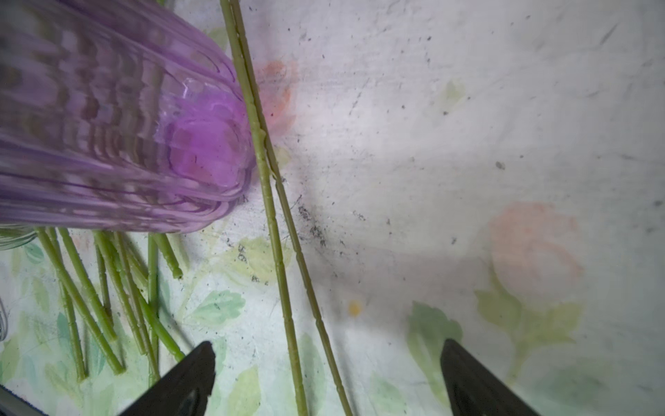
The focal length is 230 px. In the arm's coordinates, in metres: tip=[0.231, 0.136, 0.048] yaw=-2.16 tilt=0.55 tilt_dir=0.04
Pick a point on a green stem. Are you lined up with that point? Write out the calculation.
Green stem: at (63, 275)
Going straight down, the gripper lands at: (352, 308)
Error right in the picture ≈ -0.268 m
Error up in the picture ≈ -0.004 m
Picture right, in the arm's axes = (cos(yaw), sin(yaw)) = (cos(-2.16), sin(-2.16)) = (-0.556, -0.831)
Picture up, in the arm's axes = (-sin(yaw), cos(yaw)) = (0.831, -0.556)
Move = error right × picture right + error up × picture up = -0.268 × (-0.556, -0.831) + (-0.004) × (0.831, -0.556) = (0.146, 0.225) m
Target = tip + move = (0.231, 0.136) + (0.146, 0.225) = (0.377, 0.361) m
Distance to move = √(0.146² + 0.225²) = 0.268 m
Lined up (within 0.02 m)? 0.268 ≥ 0.02, so no
